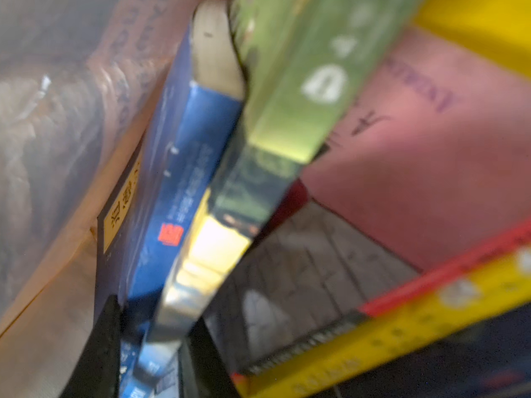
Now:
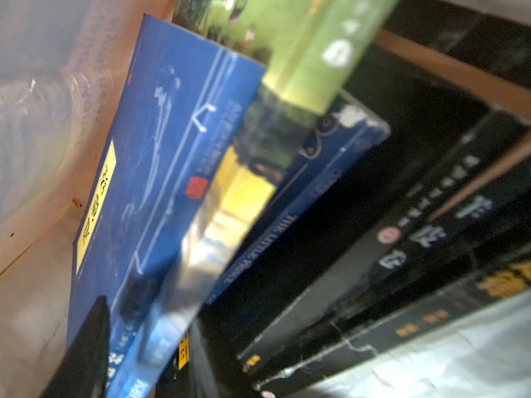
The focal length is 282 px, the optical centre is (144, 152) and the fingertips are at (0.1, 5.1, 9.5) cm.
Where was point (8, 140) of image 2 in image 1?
[0, 182]
